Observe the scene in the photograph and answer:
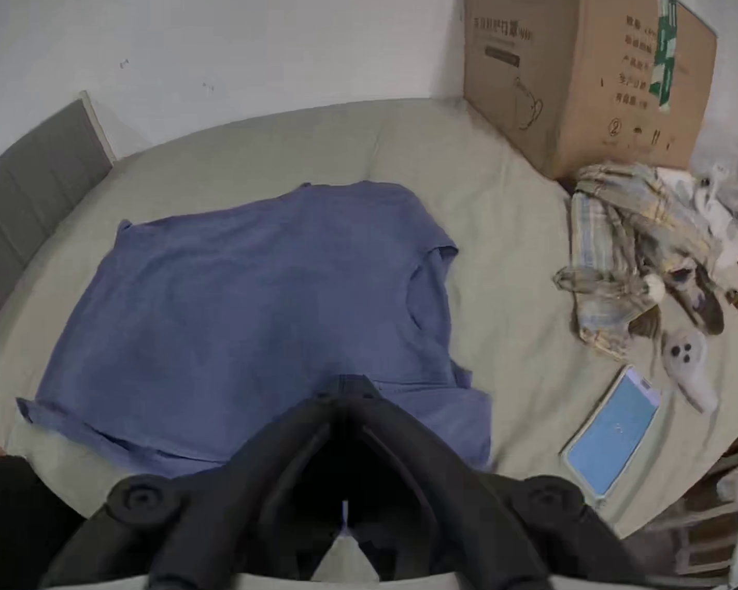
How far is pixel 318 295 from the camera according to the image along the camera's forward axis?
35.4 cm

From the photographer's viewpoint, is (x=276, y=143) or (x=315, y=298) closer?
(x=315, y=298)

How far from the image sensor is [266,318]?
1.110ft

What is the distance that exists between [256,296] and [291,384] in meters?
0.133

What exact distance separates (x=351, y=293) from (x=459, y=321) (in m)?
0.132

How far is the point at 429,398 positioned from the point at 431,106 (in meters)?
0.895

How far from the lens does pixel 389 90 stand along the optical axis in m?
0.858

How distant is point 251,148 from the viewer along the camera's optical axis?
686mm

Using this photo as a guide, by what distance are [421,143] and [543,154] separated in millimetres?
281

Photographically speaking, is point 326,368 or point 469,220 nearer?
point 326,368

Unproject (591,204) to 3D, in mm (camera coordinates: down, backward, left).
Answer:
(-142, -403, -390)

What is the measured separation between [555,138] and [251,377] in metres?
0.653

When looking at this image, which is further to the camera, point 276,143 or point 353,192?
point 276,143

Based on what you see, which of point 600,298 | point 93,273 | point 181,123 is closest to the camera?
point 600,298

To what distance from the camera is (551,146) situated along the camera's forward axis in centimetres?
47.1

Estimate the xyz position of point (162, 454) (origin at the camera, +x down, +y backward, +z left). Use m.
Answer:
(0.176, -0.230, 0.207)

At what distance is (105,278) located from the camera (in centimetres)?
40.4

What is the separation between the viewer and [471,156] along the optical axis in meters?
0.568

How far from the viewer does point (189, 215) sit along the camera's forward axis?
1.634ft

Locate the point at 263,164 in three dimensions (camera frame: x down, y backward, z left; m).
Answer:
(-0.301, -0.610, 0.247)

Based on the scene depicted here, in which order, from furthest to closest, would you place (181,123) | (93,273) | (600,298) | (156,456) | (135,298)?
(181,123) → (93,273) → (135,298) → (600,298) → (156,456)

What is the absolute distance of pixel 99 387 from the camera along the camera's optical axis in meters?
0.266

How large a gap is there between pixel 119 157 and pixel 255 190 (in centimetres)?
103.5
